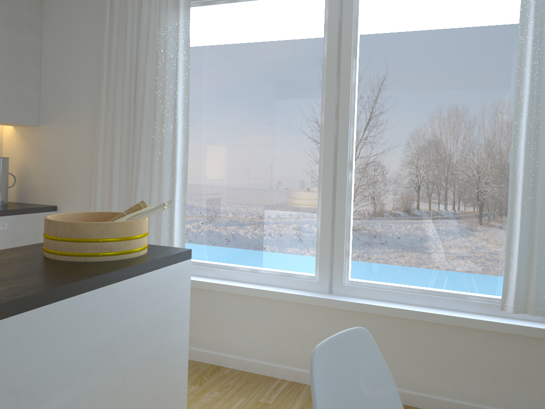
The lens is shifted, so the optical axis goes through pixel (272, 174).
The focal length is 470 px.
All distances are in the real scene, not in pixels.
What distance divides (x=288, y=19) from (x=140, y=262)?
1.93 meters

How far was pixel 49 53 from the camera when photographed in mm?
3589

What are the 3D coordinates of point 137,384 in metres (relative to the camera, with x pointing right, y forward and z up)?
(-0.47, 1.64, -0.73)

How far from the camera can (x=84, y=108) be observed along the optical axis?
347cm

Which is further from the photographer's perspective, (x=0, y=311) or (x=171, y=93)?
(x=171, y=93)

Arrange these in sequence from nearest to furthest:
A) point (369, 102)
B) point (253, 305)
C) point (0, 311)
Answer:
point (0, 311) → point (369, 102) → point (253, 305)

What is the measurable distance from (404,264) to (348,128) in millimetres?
856

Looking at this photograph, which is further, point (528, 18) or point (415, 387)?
point (415, 387)

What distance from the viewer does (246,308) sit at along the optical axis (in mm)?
2990

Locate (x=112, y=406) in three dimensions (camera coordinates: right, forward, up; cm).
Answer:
(-52, 153, -75)

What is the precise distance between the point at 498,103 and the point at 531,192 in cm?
52

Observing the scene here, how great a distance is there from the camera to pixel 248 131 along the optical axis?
10.1 feet

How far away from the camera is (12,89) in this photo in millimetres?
3400

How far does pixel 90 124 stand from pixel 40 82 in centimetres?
59

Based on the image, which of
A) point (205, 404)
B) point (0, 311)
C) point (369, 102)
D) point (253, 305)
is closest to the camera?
point (0, 311)

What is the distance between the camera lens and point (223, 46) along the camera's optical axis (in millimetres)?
3148

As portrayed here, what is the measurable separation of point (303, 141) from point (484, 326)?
1432 mm

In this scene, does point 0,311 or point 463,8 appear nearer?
point 0,311

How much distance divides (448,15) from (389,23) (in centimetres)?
32

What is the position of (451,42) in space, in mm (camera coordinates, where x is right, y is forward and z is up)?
(996, 2627, 735)

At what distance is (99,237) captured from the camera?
1.65 m

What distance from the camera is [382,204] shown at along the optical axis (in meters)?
2.77

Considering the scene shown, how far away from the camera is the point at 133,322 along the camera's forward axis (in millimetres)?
1615
